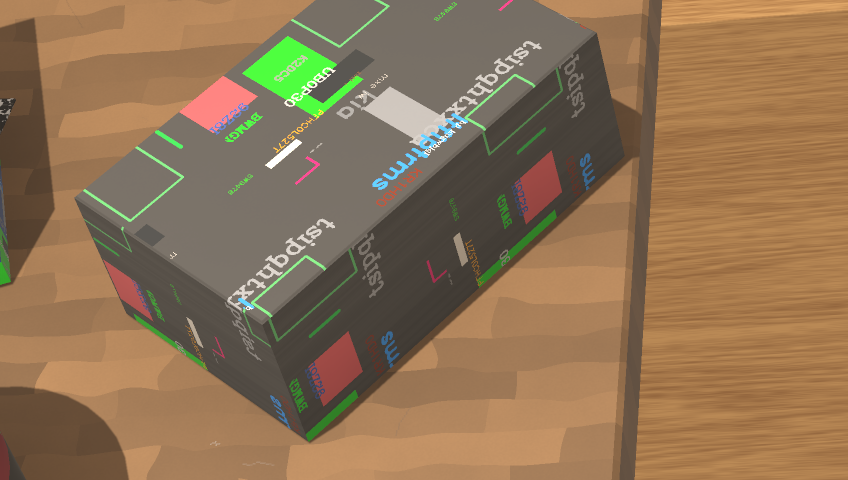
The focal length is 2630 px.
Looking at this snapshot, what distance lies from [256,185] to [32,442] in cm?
11.7

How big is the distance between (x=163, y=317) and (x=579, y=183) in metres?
0.148

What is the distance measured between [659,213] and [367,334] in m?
1.058

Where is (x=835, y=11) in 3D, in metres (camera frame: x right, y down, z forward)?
(0.311, -0.173, 1.986)

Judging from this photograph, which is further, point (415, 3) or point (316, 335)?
point (415, 3)

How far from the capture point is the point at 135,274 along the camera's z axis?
2.846ft

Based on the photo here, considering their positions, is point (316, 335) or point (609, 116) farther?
point (609, 116)

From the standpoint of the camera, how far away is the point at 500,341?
0.860m

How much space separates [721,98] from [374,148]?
113.1 cm

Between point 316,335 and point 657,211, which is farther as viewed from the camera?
point 657,211

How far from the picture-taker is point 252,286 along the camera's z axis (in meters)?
0.817

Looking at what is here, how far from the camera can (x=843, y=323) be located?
1.781 meters

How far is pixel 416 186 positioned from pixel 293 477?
0.332ft

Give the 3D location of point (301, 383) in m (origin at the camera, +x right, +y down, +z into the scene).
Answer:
(-0.039, 0.045, 0.832)

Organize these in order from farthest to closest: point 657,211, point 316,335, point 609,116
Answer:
point 657,211 → point 609,116 → point 316,335

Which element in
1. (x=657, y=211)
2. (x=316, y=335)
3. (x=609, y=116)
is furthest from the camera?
(x=657, y=211)

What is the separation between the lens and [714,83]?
196.2cm

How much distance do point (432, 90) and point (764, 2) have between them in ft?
3.892

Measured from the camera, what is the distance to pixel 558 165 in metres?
0.879

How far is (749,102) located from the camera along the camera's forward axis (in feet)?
6.368

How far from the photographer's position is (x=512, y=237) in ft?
2.881

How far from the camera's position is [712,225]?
6.123 feet

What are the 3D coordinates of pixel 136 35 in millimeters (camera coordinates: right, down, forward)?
(-110, -78, 1004)
